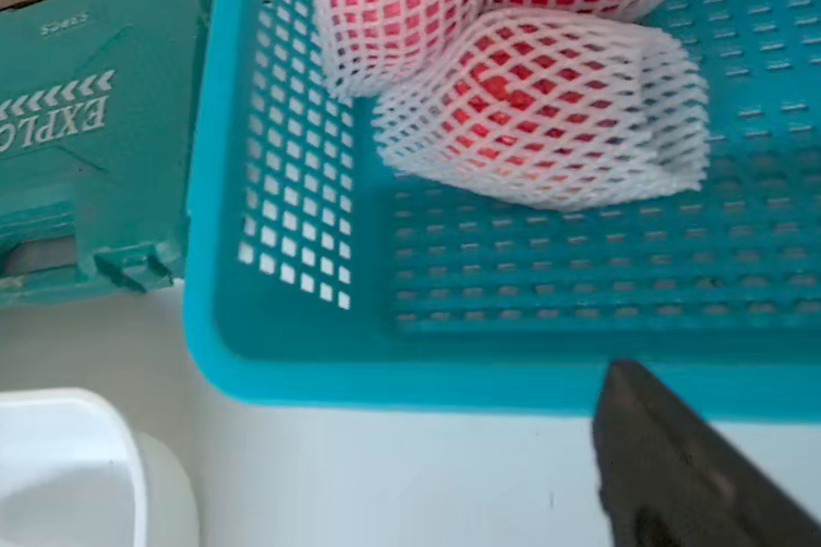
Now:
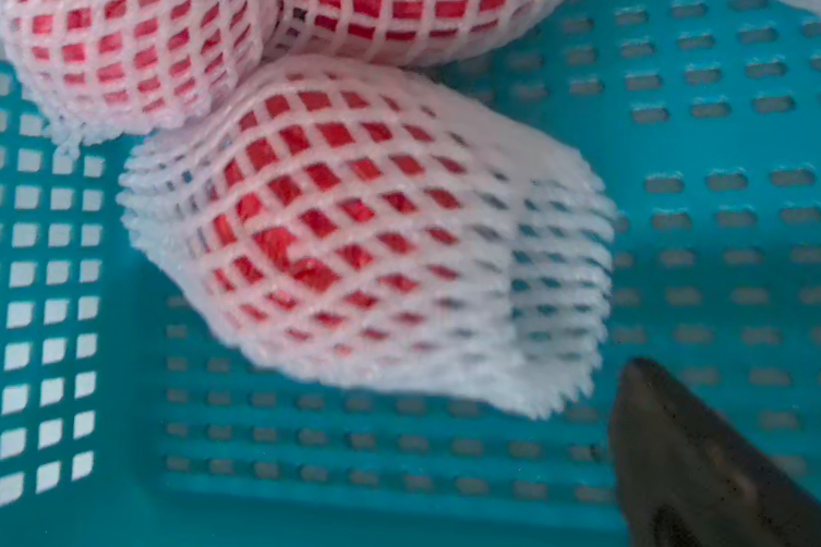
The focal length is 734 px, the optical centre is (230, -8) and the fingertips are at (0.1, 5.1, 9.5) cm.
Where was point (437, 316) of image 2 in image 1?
[601, 135]
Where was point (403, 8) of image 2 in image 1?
out of view
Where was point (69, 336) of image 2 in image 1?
[336, 217]
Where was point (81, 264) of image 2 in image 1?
[341, 176]
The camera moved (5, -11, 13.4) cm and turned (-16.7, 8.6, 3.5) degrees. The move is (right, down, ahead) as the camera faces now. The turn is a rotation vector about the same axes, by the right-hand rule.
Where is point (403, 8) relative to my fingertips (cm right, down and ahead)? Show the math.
Match in image 1: out of view, so can't triangulate
Depth by eye ≈ 18.3 cm
Right of the camera = (x - centre x) * depth / focal length = (403 - 230) * 18.3 / 734 = 4.3 cm
Down from the camera = (y - centre y) * depth / focal length = (8 - (-8)) * 18.3 / 734 = 0.4 cm
Offset = (right, down, depth) - fingertips = (4.3, 0.4, 18.3) - (0.1, 5.1, 9.5) = (4.2, -4.7, 8.8) cm
If I closed now, would that point be between the fingertips? no
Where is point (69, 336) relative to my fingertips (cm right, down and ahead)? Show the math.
Match in image 1: (336, 217)
Lens distortion: small
Corrected for the turn = (336, 217) rotated by (16.7, -8.6, -3.5) degrees = (229, -8)
Parallax in y = -8 - 336 = -344 px
Pixels from centre = -8 - (-8) = 0 px
Depth = (focal length * move down - pixels from centre * move ahead) / parallax = (734 * (-11) - 0 * 13.4) / (-344) = (-8074 - 0) / (-344) = -8074 / (-344) = 23.5 cm
Right of the camera ≈ -5.2 cm
Down from the camera ≈ 10.3 cm
Offset = (right, down, depth) - fingertips = (-5.2, 10.3, 23.5) - (0.1, 5.1, 9.5) = (-5.3, 5.2, 14.0) cm
If I closed now, would that point be between the fingertips? no
